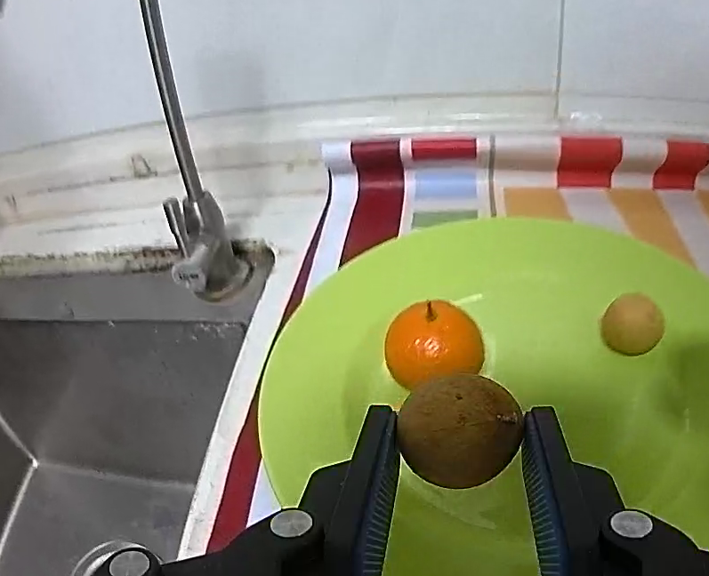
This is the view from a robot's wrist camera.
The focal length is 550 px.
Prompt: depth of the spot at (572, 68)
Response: Approx. 31.8 cm.

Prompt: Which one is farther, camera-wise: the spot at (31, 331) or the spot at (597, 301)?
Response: The spot at (31, 331).

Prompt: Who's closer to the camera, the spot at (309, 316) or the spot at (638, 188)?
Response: The spot at (309, 316).

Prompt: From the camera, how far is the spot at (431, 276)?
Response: Approx. 27.6 cm.

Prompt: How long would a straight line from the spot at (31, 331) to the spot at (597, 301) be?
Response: Approx. 36.9 cm.

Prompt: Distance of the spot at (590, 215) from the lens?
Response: Approx. 32.0 cm.

